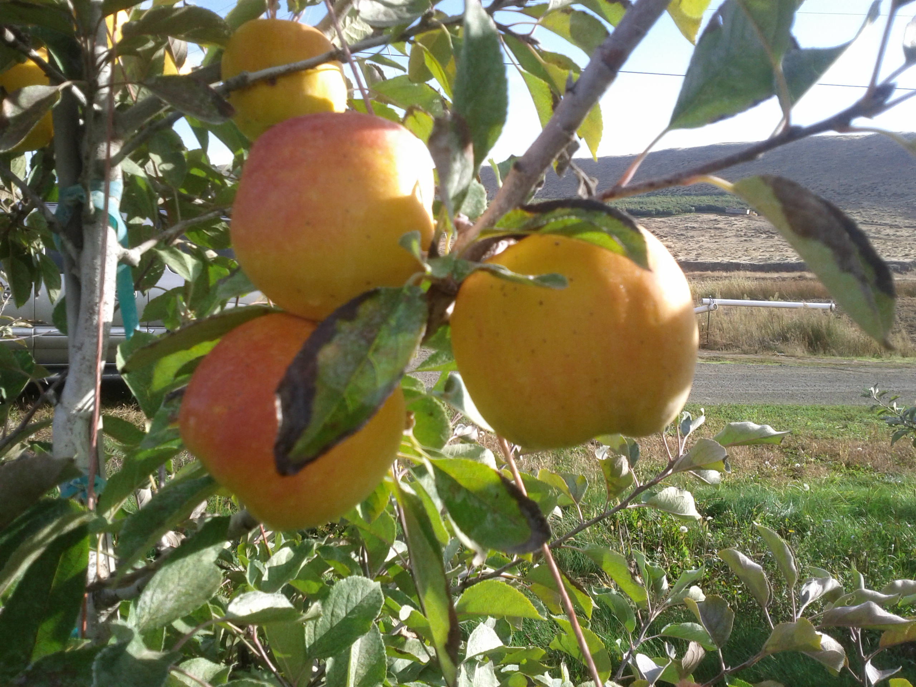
Identify the one closer to the camera: the leaf with brown edge at pixel (346,372) or the fruit cluster at pixel (352,250).
=> Pretty sure it's the leaf with brown edge.
Distance of the tree branch at pixel (761,149) relative to the fruit cluster at pixel (352,250) in centimeters?
=> Around 14.2 centimetres.
How far into the scene is the tree branch at pixel (761,149), counting from the camera in centimeters?
=> Depth: 29.9 centimetres.
Straight-line distance, the leaf with brown edge at pixel (346,372) to the point at (214,404) in centimeters?
=> Estimated: 7.6 centimetres.
How far is the point at (469,101) away from the point at (497,346) in centimeters?
=> Just about 8.8 centimetres.
Find the distance between the point at (497,346) and the camera. Measure in centimeters.
=> Roughly 30.6 centimetres from the viewpoint.
What's the camera's distance to the point at (278,175) in centimeters?
=> Its depth is about 31.2 centimetres.
What is the distance between the camera and the point at (214,404) in centimeters?
=> The depth is 31.3 centimetres.
